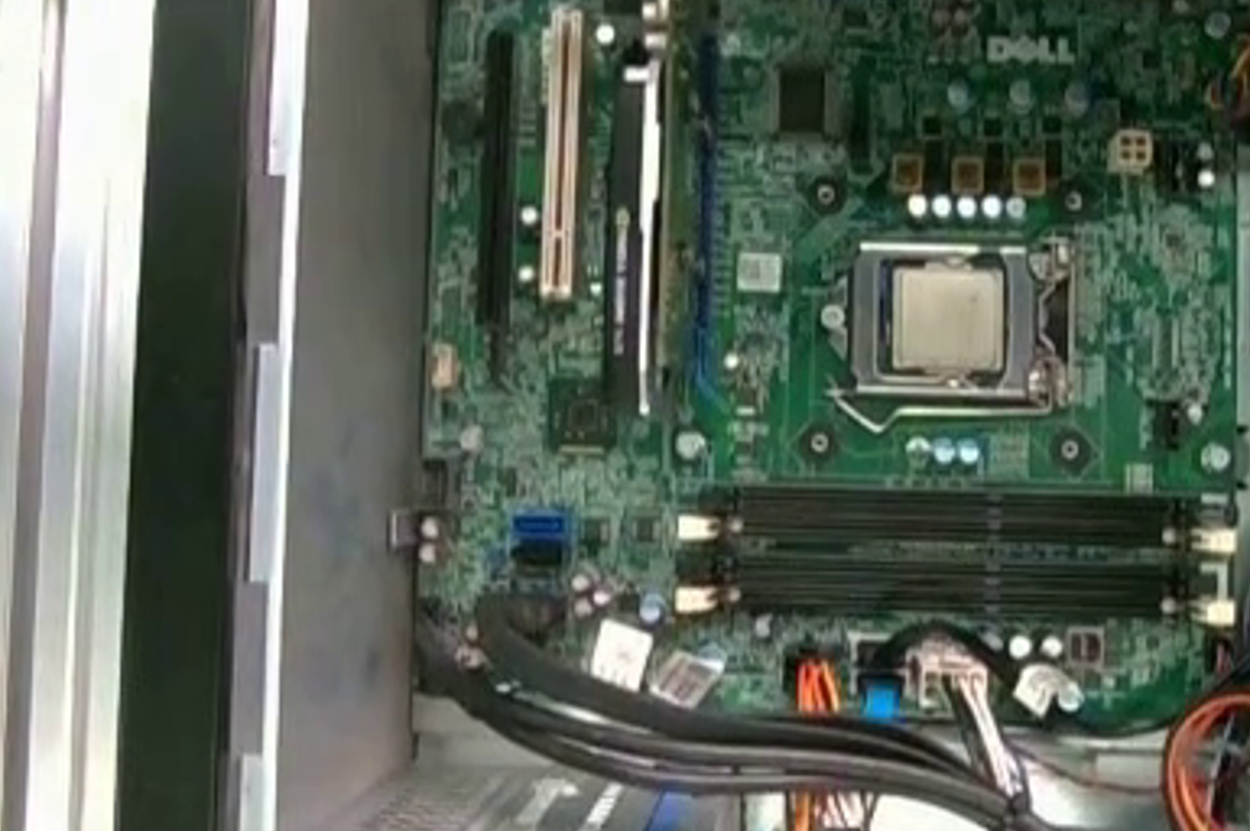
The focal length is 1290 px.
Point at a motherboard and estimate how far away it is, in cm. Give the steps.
Location: (836, 293)
Opposite edges: (433, 301), (1234, 333)
Apparent span = sqrt((1234 - 433)^2 + (333 - 301)^2) = 802 px
Physical span ≈ 24.2 cm
Distance from the camera = focal length * physical span / apparent span = 1290 * 24.2 / 802 = 38.9 cm
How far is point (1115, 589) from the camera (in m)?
0.377
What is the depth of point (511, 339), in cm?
38.8
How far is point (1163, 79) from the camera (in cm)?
39.0
